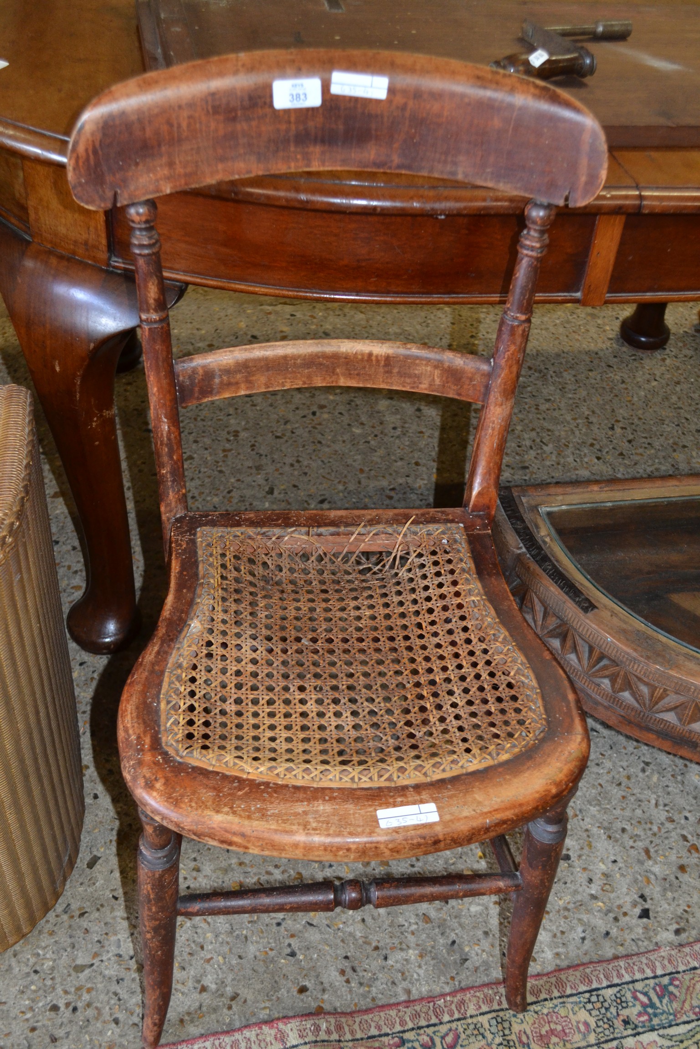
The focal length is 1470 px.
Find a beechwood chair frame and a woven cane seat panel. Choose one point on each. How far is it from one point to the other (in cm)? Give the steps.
Beechwood chair frame: at (362, 139), depth ≈ 128.2 cm
Woven cane seat panel: at (344, 660), depth ≈ 136.7 cm
Difference across the image ≈ 46.5 cm
Depth difference = 136.7 − 128.2 = 8.5 cm
Straight-line distance = √(difference across the image² + depth difference²) = √(46.5² + 8.5²) = 47.3 cm
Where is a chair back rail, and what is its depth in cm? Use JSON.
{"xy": [333, 134], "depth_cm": 127.8}
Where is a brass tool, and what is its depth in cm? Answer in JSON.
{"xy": [560, 49], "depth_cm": 164.6}
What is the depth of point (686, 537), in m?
1.783
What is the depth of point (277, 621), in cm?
139.5
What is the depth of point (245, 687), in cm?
132.1
